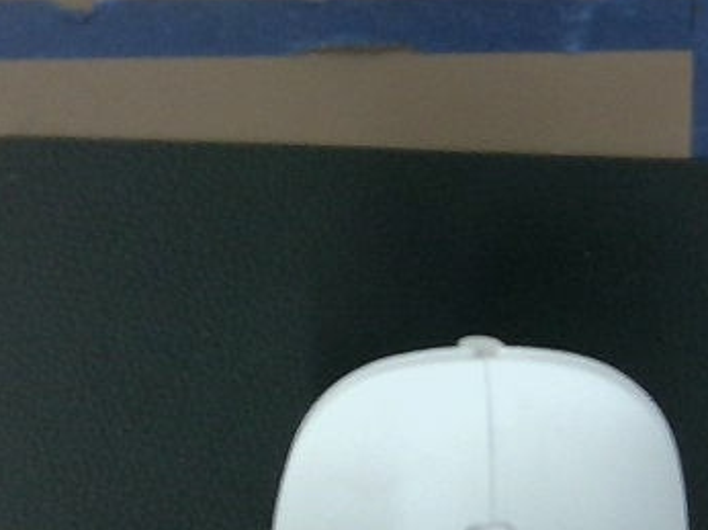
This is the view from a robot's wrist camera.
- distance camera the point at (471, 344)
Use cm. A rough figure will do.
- Close to 13 cm.
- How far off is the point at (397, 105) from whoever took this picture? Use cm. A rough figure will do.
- I'd estimate 17 cm.
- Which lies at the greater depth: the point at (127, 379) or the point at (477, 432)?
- The more distant is the point at (127, 379).
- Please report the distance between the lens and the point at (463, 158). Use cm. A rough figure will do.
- The depth is 17 cm.
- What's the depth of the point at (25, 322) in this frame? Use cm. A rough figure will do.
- It's about 17 cm away.
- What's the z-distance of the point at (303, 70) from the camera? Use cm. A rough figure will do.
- Estimated at 17 cm.
